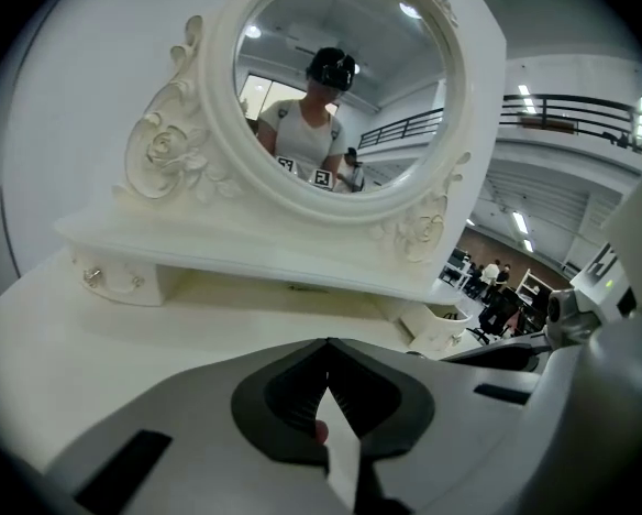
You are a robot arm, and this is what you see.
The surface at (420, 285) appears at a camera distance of 29.2 cm.
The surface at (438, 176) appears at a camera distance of 28.4 cm.
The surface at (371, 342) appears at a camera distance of 24.5 cm.
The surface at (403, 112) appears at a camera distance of 331.8 cm.
